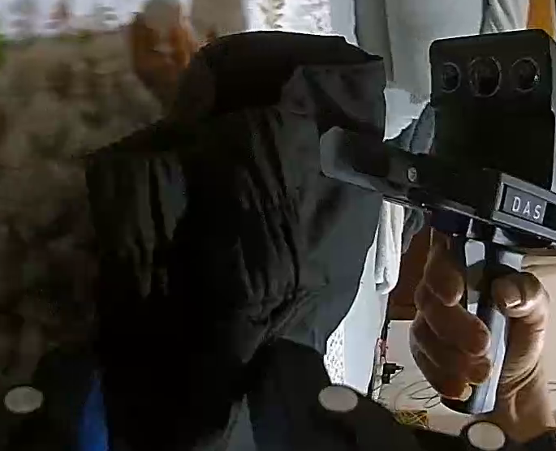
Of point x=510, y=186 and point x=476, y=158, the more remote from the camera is point x=476, y=158.
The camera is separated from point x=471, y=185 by 181 mm.
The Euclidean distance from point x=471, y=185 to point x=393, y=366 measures 2421 mm.
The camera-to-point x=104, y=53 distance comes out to 142 mm.
